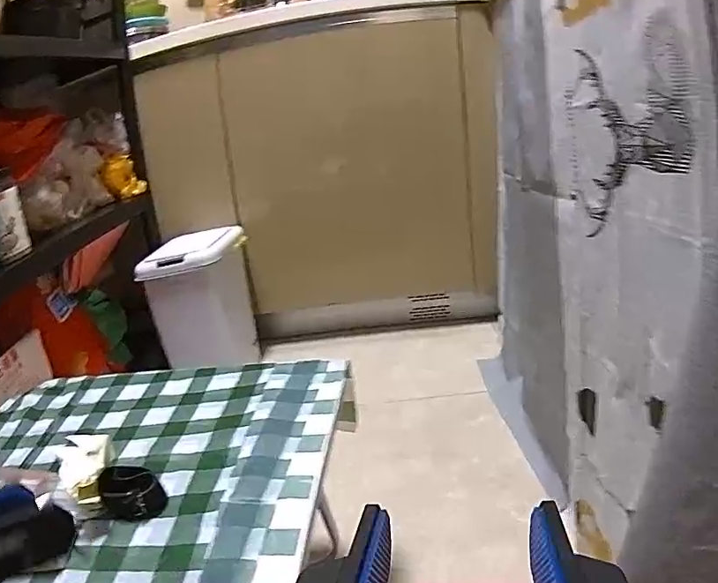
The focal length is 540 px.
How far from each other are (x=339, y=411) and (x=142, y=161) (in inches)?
37.78

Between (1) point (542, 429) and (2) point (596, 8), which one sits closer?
(2) point (596, 8)

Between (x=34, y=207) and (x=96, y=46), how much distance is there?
0.368 m

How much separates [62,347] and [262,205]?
22.15 inches

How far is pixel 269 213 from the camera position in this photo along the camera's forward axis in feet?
4.175

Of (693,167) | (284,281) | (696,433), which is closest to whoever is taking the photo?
(696,433)

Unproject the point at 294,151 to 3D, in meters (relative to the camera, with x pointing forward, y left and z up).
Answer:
(1.219, 0.155, 0.324)

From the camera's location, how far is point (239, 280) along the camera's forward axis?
3.982ft

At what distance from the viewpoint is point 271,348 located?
53.68 inches

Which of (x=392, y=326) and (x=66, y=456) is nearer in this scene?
(x=66, y=456)

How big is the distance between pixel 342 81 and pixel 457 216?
16.27 inches

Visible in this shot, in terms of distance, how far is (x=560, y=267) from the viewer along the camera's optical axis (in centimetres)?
60.8

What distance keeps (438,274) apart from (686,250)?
98.5 cm

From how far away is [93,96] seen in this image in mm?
1163

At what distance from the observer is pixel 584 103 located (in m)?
0.462

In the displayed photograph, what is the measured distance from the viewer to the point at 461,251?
1.281 m

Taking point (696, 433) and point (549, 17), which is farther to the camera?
point (549, 17)

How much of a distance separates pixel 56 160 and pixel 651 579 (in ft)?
3.930

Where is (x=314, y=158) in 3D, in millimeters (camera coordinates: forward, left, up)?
(1223, 108, 307)

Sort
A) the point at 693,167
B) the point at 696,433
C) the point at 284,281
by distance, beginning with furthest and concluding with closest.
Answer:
the point at 284,281 > the point at 693,167 > the point at 696,433

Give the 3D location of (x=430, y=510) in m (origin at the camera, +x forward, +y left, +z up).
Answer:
(0.763, -0.103, -0.328)

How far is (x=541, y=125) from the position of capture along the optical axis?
0.611 m

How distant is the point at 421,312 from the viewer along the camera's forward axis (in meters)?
1.360
